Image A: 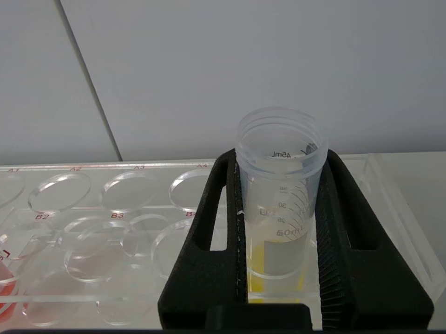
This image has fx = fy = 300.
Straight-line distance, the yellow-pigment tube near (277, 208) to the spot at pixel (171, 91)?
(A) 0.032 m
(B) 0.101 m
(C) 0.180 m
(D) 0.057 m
(C)
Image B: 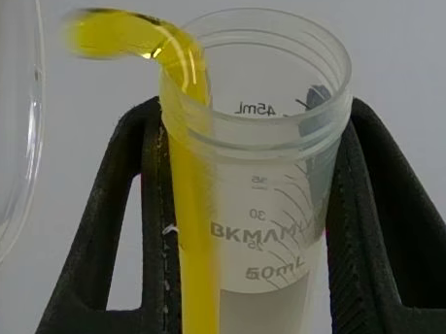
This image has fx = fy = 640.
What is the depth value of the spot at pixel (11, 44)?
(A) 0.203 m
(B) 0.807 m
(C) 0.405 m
(C)
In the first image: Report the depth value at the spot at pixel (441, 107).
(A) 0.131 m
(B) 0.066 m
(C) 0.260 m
(C)
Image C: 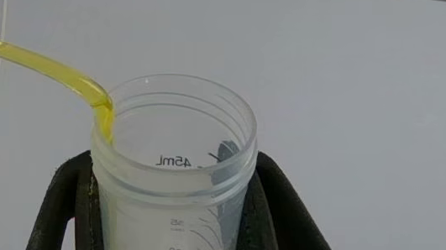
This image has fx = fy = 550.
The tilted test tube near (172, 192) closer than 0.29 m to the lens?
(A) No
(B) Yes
(B)
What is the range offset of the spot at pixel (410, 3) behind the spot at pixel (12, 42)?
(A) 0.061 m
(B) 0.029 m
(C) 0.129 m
(A)
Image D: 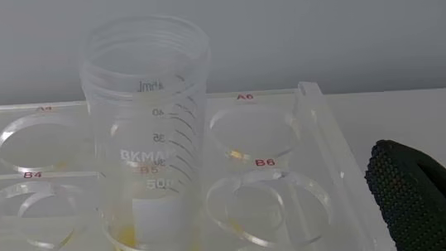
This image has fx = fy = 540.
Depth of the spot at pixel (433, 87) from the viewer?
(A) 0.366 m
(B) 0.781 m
(A)
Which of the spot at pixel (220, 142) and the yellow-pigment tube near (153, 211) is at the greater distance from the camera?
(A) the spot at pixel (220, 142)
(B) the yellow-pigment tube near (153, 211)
(A)
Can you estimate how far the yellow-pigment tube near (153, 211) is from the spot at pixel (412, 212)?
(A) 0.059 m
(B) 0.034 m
(A)
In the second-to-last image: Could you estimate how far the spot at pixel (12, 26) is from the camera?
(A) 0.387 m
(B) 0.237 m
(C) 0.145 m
(A)
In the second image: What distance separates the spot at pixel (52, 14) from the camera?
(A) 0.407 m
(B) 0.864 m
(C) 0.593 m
(A)
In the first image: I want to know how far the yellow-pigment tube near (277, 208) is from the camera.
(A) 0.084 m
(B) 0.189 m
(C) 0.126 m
(C)
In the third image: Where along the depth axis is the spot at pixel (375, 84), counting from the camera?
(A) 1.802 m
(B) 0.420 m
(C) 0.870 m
(B)
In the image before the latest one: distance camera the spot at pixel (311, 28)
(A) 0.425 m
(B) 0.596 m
(A)
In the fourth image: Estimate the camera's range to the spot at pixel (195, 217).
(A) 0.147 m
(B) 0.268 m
(A)
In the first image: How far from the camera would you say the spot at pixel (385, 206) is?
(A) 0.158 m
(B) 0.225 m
(B)
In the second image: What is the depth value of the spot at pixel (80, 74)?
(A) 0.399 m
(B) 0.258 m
(A)
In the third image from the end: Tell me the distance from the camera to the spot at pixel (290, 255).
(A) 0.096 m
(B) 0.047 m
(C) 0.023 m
(A)
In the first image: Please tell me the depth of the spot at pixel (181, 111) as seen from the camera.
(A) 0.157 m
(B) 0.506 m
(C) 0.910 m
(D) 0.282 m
(D)
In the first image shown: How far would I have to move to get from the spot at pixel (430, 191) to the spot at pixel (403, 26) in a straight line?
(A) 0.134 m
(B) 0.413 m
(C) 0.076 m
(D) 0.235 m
(A)
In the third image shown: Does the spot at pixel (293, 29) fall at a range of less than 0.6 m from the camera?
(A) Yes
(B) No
(A)
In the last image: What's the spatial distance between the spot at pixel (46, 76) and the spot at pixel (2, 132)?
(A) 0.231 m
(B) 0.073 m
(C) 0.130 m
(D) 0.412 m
(C)
